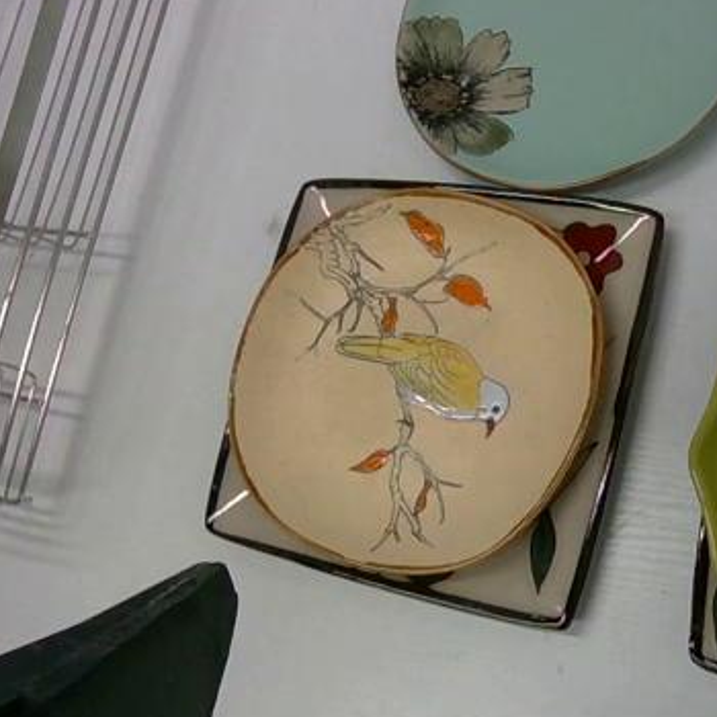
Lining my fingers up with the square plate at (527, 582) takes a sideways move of 0.027 metres right.
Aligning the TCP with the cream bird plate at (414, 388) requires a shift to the left.
